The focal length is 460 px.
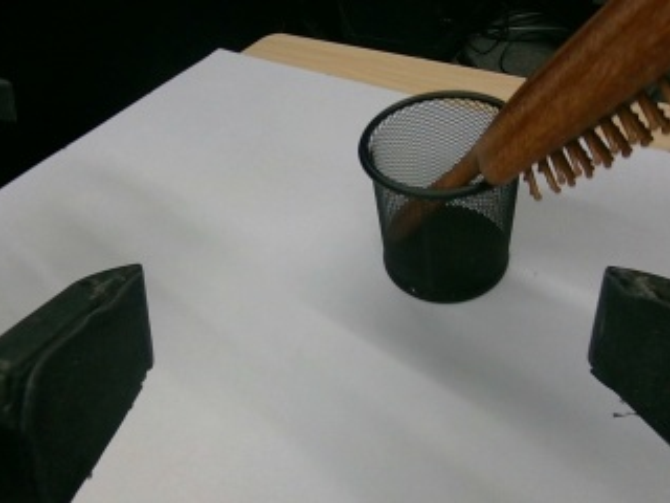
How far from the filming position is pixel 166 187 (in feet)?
1.41

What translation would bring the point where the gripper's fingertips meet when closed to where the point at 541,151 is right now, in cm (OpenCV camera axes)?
(7.2, -4.4, 6.2)

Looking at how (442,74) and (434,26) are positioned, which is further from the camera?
(434,26)

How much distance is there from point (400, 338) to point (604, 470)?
0.12 metres

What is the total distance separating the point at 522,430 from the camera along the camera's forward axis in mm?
233

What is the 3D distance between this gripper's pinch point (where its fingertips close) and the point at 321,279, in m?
0.21

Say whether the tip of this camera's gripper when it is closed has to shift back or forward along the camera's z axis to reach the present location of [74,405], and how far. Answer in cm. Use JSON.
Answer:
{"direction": "back", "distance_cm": 4.9}

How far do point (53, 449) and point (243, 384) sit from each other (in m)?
0.23

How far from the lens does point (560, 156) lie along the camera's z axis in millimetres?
177

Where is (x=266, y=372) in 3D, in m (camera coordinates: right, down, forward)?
(-0.042, 0.075, 0.282)

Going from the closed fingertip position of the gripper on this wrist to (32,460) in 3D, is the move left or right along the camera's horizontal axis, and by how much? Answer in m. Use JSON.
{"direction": "left", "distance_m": 0.045}

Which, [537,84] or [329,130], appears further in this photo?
[329,130]

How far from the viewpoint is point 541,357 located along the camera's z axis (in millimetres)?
255

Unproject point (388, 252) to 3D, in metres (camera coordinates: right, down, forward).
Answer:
(0.034, 0.001, 0.293)

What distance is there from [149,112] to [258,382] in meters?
0.40

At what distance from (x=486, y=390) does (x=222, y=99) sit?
426mm

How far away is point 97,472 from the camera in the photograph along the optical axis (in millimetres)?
259

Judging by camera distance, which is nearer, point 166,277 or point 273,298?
point 273,298

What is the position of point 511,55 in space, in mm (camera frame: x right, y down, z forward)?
(652, -722, 1678)

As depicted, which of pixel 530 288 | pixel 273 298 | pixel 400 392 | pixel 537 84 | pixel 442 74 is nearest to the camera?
pixel 537 84

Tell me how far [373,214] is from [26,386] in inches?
12.22

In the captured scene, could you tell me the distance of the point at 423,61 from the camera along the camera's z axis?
53.5 cm

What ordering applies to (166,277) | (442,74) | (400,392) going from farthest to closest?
(442,74) > (166,277) > (400,392)

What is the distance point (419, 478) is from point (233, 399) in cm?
11.7

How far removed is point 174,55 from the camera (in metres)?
1.40

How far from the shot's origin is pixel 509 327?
27.1 centimetres

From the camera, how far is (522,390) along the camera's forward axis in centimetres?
24.5
